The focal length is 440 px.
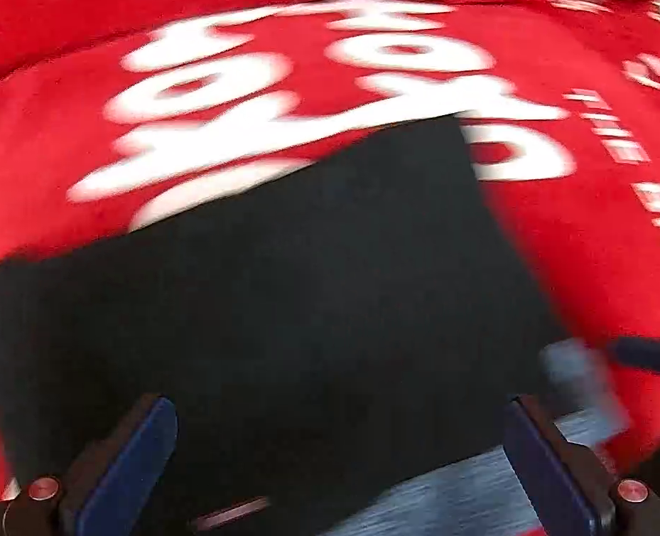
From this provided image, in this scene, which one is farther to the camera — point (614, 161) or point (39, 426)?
point (614, 161)

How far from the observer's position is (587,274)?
28.0cm

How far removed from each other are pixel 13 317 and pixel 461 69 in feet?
1.332

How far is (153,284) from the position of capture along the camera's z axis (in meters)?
0.220

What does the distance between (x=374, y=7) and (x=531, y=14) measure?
0.764 ft

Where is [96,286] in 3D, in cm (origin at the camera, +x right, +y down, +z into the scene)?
(-12.8, 1.0, 21.5)

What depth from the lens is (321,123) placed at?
0.313 m

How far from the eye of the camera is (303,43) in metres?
0.369

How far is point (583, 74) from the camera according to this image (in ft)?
1.337

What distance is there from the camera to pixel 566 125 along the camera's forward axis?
0.349m

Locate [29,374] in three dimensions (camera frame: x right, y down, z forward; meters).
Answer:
(-0.162, 0.056, 0.190)

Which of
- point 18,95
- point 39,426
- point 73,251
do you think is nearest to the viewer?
point 39,426

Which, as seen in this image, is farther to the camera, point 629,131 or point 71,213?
point 629,131

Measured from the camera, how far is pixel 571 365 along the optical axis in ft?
0.667

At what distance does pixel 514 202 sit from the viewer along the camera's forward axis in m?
0.298

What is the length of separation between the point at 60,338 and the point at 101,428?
54 mm

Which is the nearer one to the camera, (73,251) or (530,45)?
(73,251)

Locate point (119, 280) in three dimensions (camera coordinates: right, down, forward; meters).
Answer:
(-0.114, 0.006, 0.219)

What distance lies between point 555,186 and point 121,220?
32.0 cm

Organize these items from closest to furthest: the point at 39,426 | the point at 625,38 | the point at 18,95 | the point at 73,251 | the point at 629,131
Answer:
the point at 39,426 → the point at 73,251 → the point at 18,95 → the point at 629,131 → the point at 625,38

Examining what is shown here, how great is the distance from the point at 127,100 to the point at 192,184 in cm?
12.3

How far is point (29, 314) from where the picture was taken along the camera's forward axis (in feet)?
0.664

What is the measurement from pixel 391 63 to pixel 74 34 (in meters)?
0.290
